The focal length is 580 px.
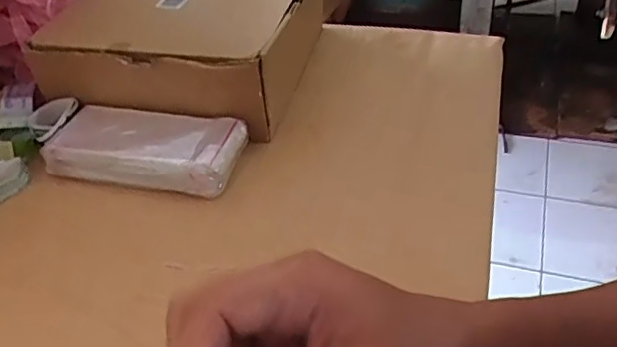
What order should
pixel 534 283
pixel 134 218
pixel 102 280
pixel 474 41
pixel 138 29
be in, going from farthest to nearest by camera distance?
pixel 534 283
pixel 138 29
pixel 474 41
pixel 134 218
pixel 102 280

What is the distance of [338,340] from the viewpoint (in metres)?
0.239

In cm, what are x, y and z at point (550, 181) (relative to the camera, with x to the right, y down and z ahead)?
(75.1, 2.6, 180.5)

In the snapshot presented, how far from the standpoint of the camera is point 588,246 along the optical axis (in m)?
1.619

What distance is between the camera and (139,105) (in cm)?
61.6

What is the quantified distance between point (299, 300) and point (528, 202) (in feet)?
5.492

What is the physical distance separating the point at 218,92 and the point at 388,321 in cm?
37.8

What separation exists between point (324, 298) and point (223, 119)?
36.8 cm

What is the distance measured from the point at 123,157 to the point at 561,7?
257.8cm

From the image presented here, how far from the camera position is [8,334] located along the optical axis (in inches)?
17.58

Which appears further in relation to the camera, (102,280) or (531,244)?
(531,244)

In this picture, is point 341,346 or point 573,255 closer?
point 341,346

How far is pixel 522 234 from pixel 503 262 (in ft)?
0.384

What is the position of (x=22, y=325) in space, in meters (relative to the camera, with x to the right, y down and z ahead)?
(-0.222, 0.118, 0.451)

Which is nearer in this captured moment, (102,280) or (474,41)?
(102,280)

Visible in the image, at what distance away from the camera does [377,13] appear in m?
2.570

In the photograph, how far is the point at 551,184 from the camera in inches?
70.80

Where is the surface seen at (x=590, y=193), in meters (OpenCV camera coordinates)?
(0.860, 0.062, 1.773)

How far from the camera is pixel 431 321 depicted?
0.847ft

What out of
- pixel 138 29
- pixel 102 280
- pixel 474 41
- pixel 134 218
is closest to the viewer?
pixel 102 280

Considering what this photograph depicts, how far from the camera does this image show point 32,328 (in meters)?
0.448

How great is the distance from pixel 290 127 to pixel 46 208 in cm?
25.5

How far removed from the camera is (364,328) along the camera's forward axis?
0.788 ft
